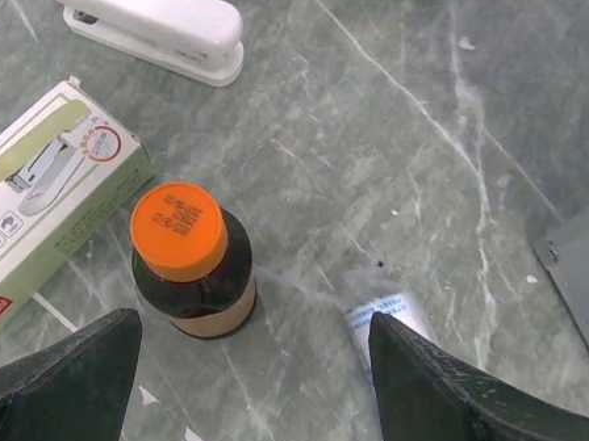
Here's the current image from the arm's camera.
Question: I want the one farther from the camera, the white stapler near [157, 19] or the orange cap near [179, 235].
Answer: I think the white stapler.

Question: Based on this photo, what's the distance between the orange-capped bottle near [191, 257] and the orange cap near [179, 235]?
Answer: It comes to 8 mm.

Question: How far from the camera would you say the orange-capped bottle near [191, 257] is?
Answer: About 156 mm.

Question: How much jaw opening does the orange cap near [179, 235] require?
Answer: 28 mm wide.

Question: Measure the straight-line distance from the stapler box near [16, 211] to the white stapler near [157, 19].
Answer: approx 116 mm

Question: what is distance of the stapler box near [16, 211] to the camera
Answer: I'd estimate 223 mm.

